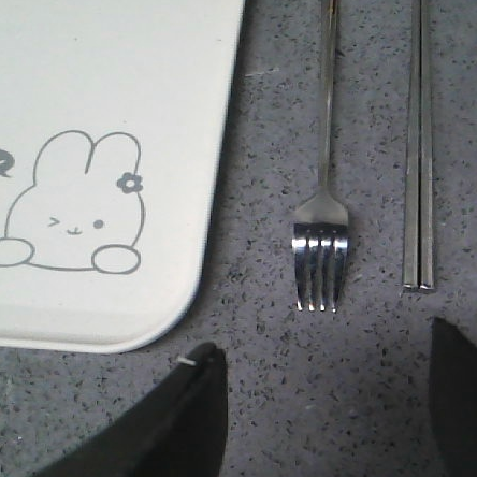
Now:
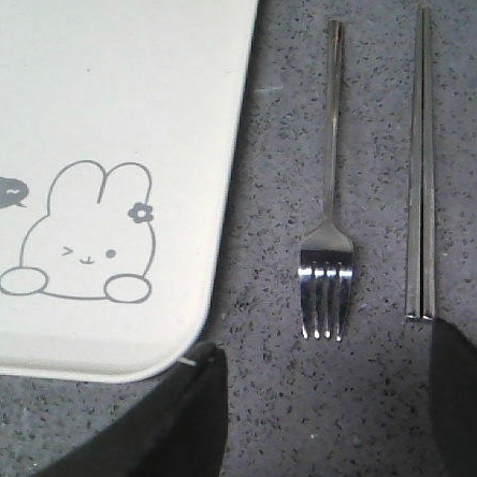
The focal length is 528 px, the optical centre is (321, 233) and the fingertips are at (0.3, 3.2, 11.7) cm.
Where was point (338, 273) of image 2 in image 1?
[333, 244]
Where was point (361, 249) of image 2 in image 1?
[357, 219]
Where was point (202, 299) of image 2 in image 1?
[193, 269]
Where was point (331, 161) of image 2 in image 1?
[325, 130]
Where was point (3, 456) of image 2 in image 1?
out of view
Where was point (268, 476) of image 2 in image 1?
[261, 448]
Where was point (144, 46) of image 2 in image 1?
[132, 16]
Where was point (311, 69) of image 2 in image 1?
[305, 37]
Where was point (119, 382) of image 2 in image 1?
[107, 353]
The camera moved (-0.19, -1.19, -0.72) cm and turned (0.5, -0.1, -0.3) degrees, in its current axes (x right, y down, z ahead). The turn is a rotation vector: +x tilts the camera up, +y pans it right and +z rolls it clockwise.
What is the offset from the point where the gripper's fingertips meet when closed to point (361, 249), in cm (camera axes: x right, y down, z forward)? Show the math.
Same point in image 1: (357, 219)
Lens distortion: small
Corrected for the turn = (357, 219) rotated by (-0.5, 0.1, 0.3) degrees = (358, 224)
Disparity in y = 224 − 249 = -25 px
Pixels from centre = 224 − 233 = -9 px
Depth = (focal length × move down − pixels from centre × move ahead) ÷ disparity = (528 × (-1.19) − (-9) × (-0.72)) ÷ (-25) = (-628.32 − 6.48) ÷ (-25) = -634.8 ÷ (-25) = 25.4 cm
Right of the camera = (x − centre x) × depth ÷ focal length = (361 − 321) × 25.4 ÷ 528 = 1.9 cm
Down from the camera = (y − centre y) × depth ÷ focal length = (249 − 233) × 25.4 ÷ 528 = 0.8 cm
Offset = (right, down, depth) − fingertips = (1.9, 0.8, 25.4) − (0.3, 3.2, 11.7) = (1.6, -2.4, 13.7) cm
Is that point where the fingertips would close? no
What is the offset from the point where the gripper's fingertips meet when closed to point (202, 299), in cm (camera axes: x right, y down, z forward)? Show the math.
Same point in image 1: (193, 269)
Lens distortion: small
Corrected for the turn = (193, 269) rotated by (-0.5, 0.1, 0.3) degrees = (194, 273)
Disparity in y = 273 − 299 = -26 px
Pixels from centre = 273 − 233 = 40 px
Depth = (focal length × move down − pixels from centre × move ahead) ÷ disparity = (528 × (-1.19) − 40 × (-0.72)) ÷ (-26) = (-628.32 − (-28.8)) ÷ (-26) = -599.52 ÷ (-26) = 23.1 cm
Right of the camera = (x − centre x) × depth ÷ focal length = (202 − 321) × 23.1 ÷ 528 = -5.2 cm
Down from the camera = (y − centre y) × depth ÷ focal length = (299 − 233) × 23.1 ÷ 528 = 2.9 cm
Offset = (right, down, depth) − fingertips = (-5.2, 2.9, 23.1) − (0.3, 3.2, 11.7) = (-5.5, -0.3, 11.4) cm
Is that point where the fingertips would close? no
